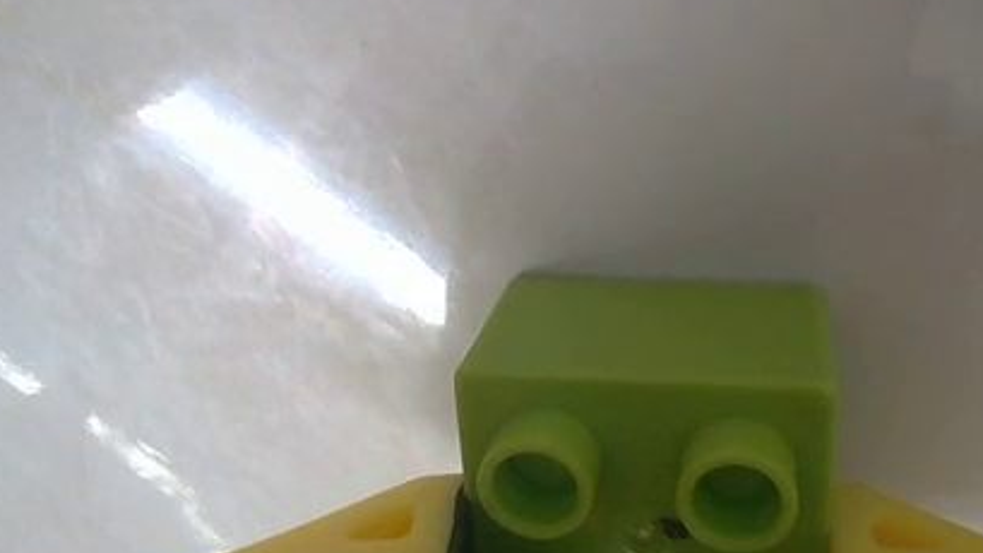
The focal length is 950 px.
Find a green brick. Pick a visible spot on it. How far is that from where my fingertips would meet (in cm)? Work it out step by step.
Where the fingertips would meet: at (645, 530), depth ≈ 9.4 cm
Green brick: at (645, 419), depth ≈ 7.6 cm
Forward = object depth - fingertip depth = 7.6 - 9.4 = -1.8 cm
Right of the fingertips ≈ 0.0 cm
Down from the fingertips ≈ -1.5 cm
Total distance = √(forward² + right² + down²) = √((-1.8)² + 0.0² + (-1.5)²) = 2.3 cm
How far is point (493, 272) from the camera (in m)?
0.096
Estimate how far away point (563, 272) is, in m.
0.095
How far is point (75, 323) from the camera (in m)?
0.106
